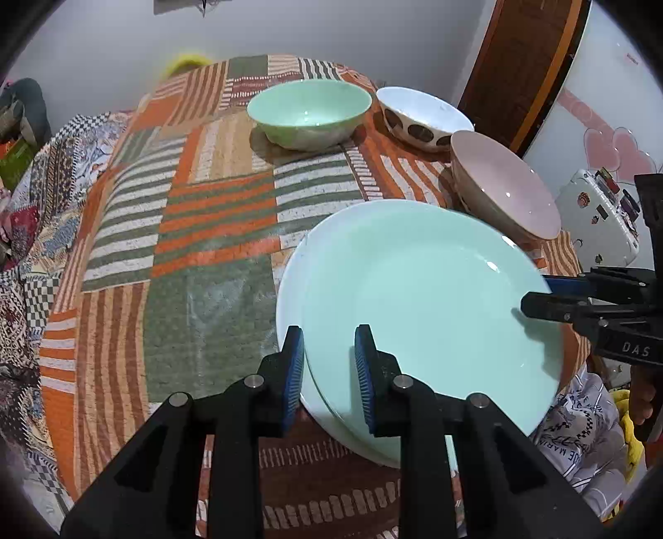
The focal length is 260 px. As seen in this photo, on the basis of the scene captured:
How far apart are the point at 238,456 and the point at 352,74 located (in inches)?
32.12

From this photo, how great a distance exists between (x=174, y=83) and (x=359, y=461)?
2.813ft

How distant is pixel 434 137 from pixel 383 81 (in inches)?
66.71

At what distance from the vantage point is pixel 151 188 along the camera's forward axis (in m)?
0.23

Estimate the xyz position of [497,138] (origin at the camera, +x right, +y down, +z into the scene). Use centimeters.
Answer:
(130.9, -102.5, 151.7)

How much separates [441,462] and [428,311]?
10.8 centimetres

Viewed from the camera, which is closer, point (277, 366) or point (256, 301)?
point (277, 366)

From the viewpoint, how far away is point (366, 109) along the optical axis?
0.23 meters

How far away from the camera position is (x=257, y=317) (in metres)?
0.17

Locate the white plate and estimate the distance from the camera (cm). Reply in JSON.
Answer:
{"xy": [289, 290], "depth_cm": 12.9}

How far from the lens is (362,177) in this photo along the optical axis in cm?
23.4

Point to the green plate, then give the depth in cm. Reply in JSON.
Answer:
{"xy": [431, 299], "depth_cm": 14.9}

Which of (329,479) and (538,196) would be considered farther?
(538,196)

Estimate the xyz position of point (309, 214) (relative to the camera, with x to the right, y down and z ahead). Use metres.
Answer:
(-0.019, -0.044, 0.207)

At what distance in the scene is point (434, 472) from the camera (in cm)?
4.1

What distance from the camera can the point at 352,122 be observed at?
9.10 inches

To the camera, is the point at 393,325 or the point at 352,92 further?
the point at 352,92

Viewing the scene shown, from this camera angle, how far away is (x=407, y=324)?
13.8 cm

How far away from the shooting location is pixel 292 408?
0.08m
